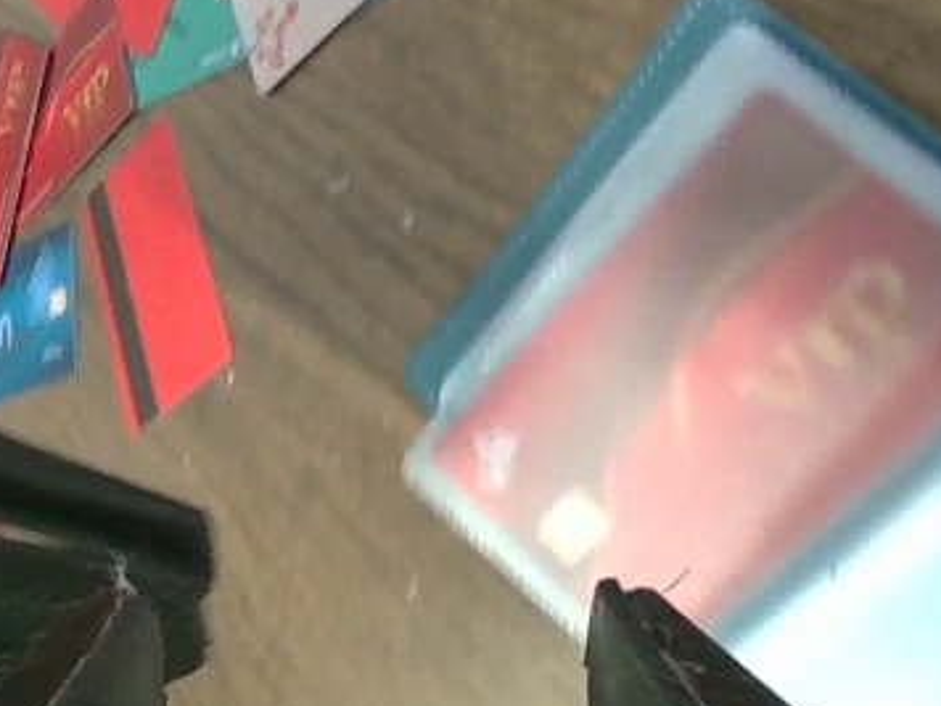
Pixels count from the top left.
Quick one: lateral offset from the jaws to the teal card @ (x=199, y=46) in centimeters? left 5.2 centimeters
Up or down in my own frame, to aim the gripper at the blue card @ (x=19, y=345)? down
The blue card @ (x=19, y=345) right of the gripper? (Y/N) N
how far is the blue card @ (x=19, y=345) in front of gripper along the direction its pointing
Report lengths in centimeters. 25.0 centimeters
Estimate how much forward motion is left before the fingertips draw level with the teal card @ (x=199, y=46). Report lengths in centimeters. 23.9 centimeters
